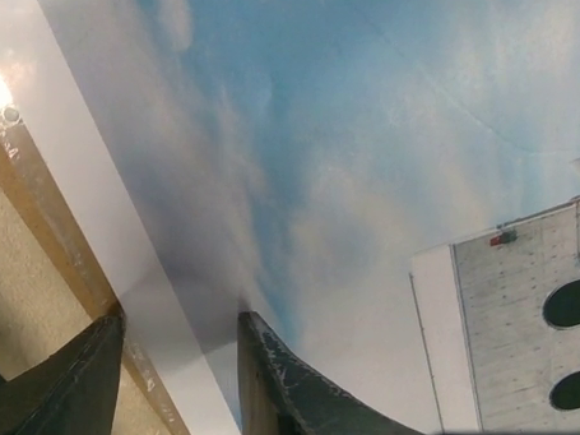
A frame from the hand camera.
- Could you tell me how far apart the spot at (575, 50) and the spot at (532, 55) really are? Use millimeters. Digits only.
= 10
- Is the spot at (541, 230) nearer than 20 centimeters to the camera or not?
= yes
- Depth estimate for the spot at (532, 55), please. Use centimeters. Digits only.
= 13.2
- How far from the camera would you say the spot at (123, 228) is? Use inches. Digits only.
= 5.2
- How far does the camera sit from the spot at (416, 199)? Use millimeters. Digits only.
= 143
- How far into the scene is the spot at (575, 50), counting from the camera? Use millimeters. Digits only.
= 133
